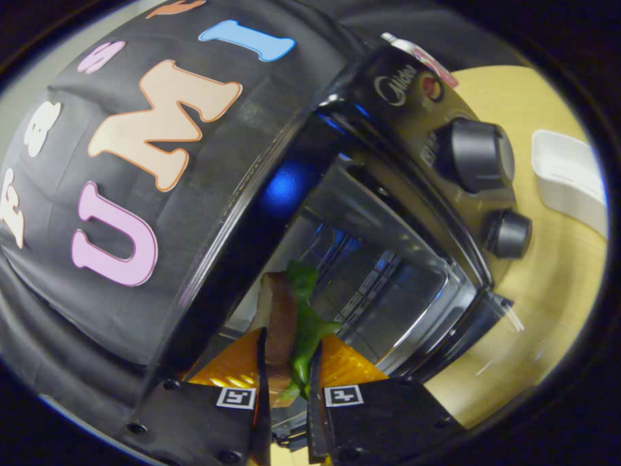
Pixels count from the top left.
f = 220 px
more remote of point x=138, y=147 and point x=141, y=293:
Point x=141, y=293.
spatial distance point x=203, y=194 to point x=170, y=104:
27.8 cm.
point x=149, y=338 range from camera:
49.0 cm.
point x=141, y=293 to point x=149, y=338 dist:
20.2 cm.
range to point x=203, y=194:
45.2 cm.
straight-line distance point x=138, y=147 to point x=198, y=196:
21.1 cm.
